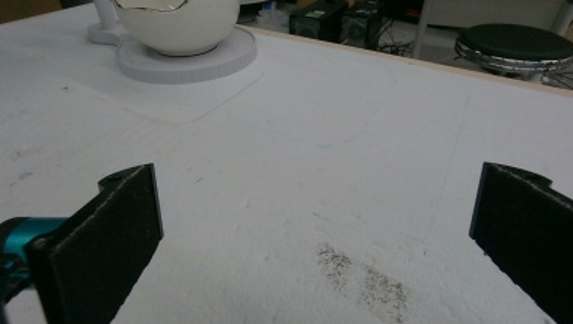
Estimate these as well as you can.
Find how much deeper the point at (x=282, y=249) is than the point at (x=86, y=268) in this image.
about 12 cm

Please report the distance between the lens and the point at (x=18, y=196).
about 21 cm

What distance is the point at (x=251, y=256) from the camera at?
about 18 cm

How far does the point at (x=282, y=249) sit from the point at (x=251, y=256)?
about 2 cm

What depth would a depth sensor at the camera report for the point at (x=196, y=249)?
about 18 cm

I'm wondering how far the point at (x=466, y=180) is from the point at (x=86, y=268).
about 23 cm

